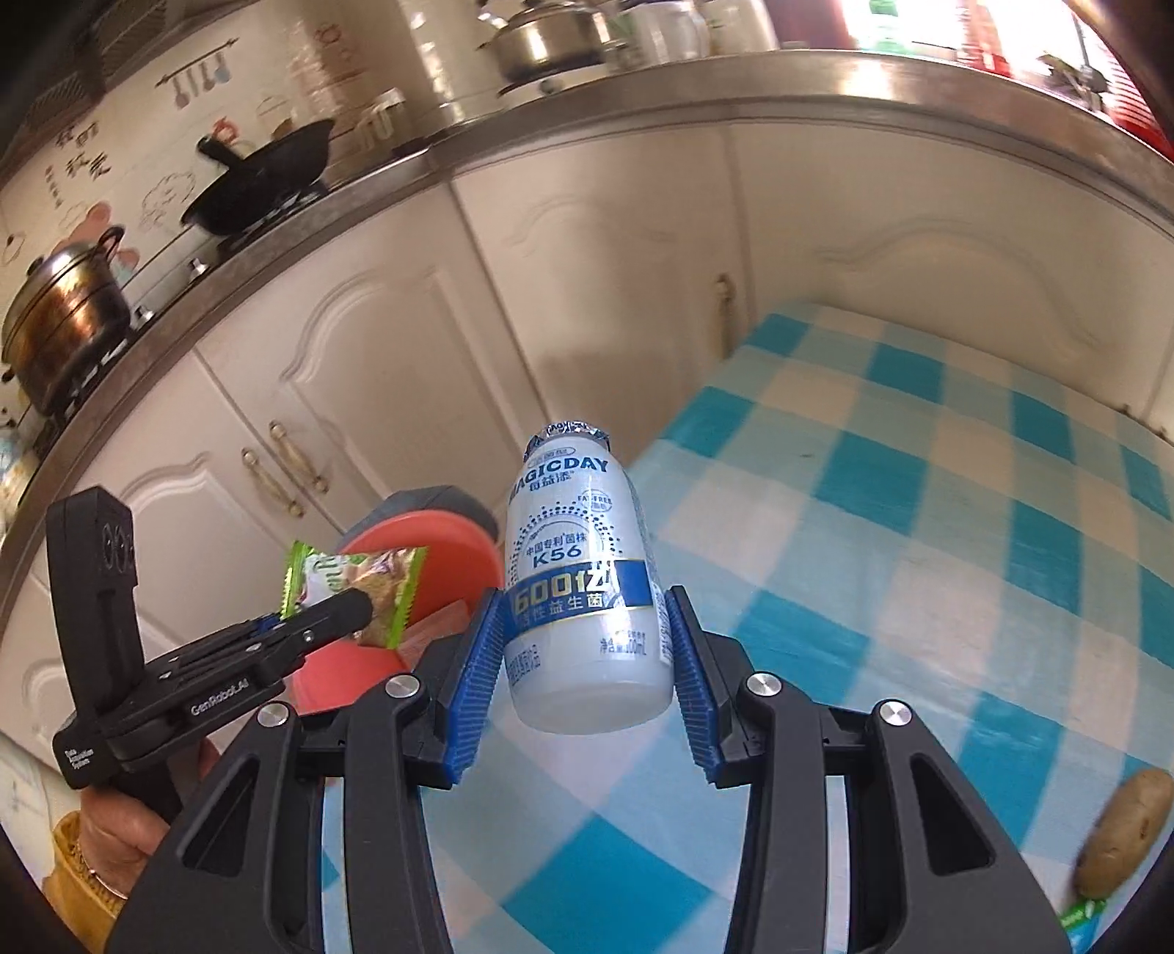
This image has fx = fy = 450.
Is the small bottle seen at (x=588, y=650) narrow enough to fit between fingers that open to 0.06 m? Yes
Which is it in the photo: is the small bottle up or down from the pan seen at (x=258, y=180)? down
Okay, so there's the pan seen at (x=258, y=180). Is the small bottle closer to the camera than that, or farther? closer
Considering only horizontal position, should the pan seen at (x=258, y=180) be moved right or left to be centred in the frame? right
